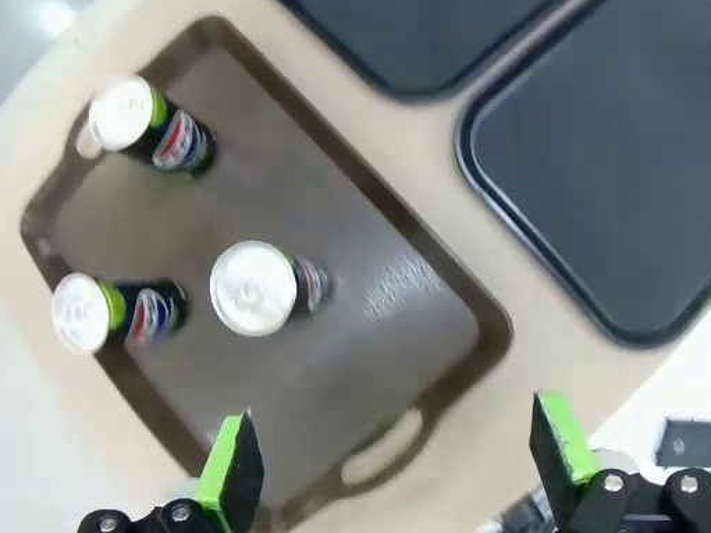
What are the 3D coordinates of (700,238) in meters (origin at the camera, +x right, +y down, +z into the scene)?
(0.294, -0.023, 0.361)

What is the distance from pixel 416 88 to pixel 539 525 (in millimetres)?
470

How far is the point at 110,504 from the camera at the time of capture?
42.6 cm

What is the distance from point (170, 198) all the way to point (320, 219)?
136 millimetres

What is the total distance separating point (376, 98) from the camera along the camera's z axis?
15.71 inches

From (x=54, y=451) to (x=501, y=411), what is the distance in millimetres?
438

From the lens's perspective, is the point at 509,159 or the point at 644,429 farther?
the point at 644,429

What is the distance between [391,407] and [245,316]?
16.3 cm

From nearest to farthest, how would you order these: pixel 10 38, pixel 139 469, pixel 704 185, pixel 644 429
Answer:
pixel 704 185
pixel 139 469
pixel 644 429
pixel 10 38

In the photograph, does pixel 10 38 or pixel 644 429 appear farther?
pixel 10 38

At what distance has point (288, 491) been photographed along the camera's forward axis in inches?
15.68

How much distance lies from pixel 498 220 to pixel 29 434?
1.677ft

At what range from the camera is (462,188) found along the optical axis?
15.29 inches

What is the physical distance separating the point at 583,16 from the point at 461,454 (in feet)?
1.284

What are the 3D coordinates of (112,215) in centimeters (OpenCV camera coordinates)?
(-22.3, -4.6, 42.4)

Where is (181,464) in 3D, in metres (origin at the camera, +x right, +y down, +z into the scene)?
(-0.147, 0.166, 0.387)

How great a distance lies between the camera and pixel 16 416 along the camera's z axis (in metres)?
0.442

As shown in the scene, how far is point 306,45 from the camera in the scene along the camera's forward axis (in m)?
0.408

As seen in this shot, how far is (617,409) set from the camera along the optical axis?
36.9 centimetres

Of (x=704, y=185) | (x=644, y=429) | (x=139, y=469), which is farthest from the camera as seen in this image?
(x=644, y=429)

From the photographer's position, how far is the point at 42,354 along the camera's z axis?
0.436 meters

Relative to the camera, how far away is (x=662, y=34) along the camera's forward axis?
36.5 centimetres

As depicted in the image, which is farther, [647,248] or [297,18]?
[297,18]
